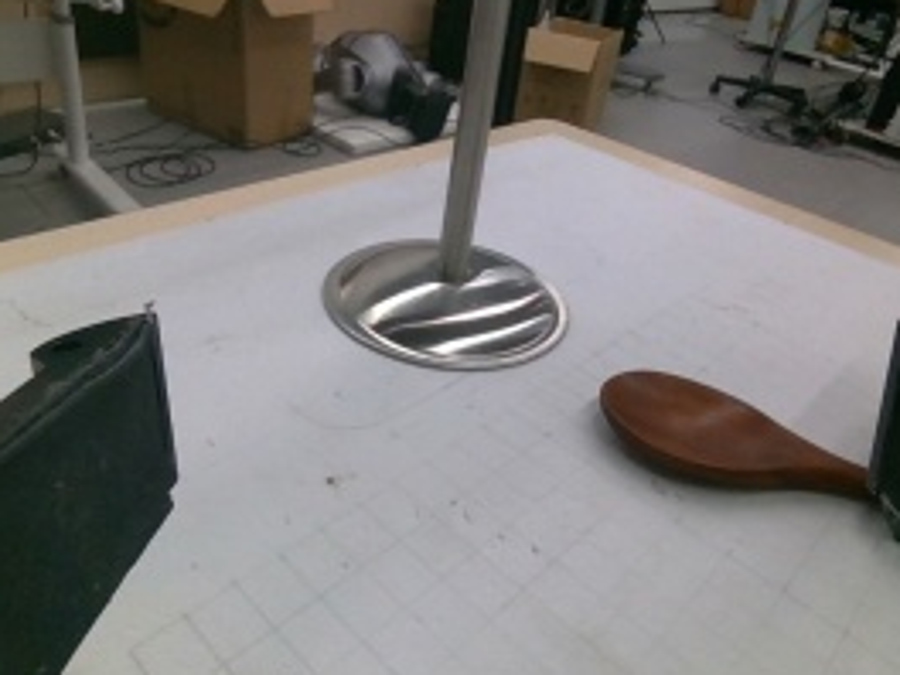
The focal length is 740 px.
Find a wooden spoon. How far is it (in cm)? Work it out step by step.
Position in the image: (683, 424)
Edge pixels: (600, 393), (869, 500)
Apparent size = sqrt((869 - 600)^2 + (500 - 393)^2) = 289 px
Actual size ≈ 13.4 cm
Distance from the camera = focal length * actual size / apparent size = 740 * 13.4 / 289 = 34.3 cm
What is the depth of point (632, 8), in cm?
367.4
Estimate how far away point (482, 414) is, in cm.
36.6
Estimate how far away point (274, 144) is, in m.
2.37
